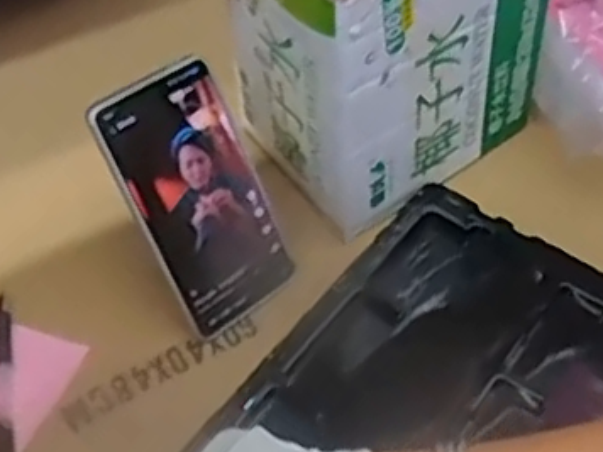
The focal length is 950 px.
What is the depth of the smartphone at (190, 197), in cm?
56.6
